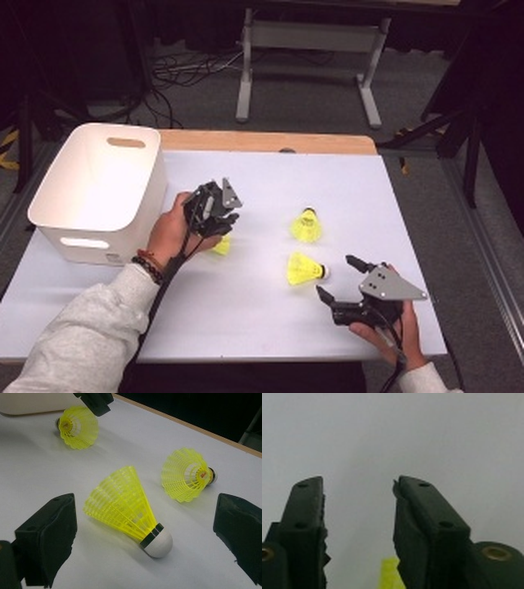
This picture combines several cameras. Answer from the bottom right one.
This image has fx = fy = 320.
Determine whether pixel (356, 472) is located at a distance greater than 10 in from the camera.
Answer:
no
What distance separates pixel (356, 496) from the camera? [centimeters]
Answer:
17.2 cm
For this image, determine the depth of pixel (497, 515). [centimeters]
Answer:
15.7 cm
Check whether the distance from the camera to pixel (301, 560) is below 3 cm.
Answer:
no
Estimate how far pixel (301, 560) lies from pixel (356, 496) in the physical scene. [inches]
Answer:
3.7 in
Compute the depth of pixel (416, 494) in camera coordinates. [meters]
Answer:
0.098 m
